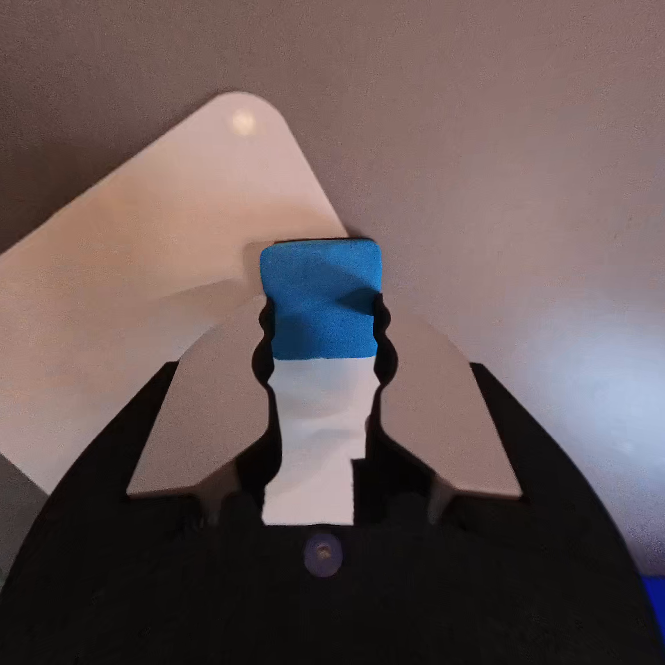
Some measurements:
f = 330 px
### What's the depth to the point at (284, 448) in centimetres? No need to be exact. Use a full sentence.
Looking through the camera, the point at (284, 448) is about 19 cm away.

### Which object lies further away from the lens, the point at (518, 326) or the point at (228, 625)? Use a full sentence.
As for the point at (518, 326) and the point at (228, 625), the farther away is the point at (518, 326).

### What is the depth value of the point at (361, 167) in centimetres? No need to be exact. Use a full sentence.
From where the picture was taken, the point at (361, 167) is about 14 cm away.

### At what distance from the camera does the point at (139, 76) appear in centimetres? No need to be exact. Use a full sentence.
The z-distance from the camera to the point at (139, 76) is 13 cm.

